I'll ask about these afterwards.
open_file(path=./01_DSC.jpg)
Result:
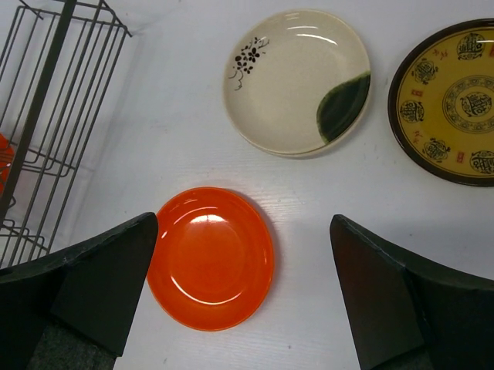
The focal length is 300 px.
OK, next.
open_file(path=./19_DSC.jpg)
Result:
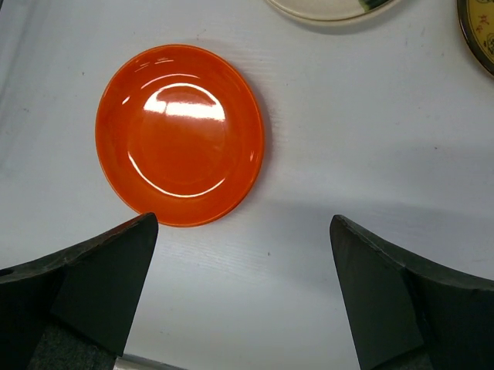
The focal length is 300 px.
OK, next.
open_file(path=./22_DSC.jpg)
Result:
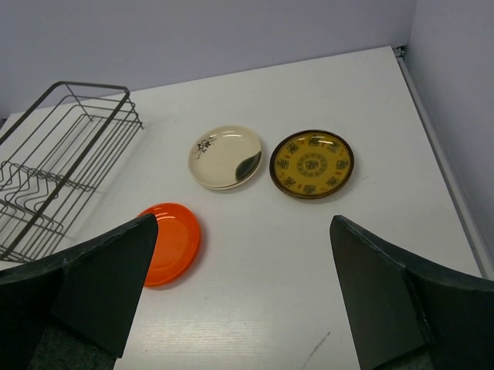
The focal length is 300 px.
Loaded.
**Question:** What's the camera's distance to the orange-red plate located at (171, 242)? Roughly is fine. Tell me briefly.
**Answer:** Approximately 53 cm.

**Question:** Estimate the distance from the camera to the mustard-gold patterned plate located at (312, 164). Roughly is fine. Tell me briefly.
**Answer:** The depth is 56 cm.

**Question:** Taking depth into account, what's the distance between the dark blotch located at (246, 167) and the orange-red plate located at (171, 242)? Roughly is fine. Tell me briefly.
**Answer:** Looks like 19 cm.

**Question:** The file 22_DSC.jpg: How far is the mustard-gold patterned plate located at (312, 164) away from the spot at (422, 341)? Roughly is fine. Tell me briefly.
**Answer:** I get 50 cm.

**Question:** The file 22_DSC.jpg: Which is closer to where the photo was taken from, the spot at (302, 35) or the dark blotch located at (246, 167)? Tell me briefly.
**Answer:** Closer: the dark blotch located at (246, 167)

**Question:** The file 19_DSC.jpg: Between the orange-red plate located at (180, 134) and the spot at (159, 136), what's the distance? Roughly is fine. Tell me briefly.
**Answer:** 2 cm

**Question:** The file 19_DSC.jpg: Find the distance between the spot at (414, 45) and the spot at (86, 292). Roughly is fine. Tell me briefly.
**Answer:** Roughly 26 cm in a straight line.

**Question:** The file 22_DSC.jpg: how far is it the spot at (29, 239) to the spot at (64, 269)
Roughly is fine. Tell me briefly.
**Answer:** 67 cm

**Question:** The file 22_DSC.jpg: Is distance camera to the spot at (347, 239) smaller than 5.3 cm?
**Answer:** Nope

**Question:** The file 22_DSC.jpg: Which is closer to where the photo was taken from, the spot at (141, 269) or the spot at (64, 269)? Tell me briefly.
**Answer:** The spot at (64, 269), I think.

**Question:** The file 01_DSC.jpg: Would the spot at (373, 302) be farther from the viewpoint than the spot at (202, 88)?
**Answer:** Nope

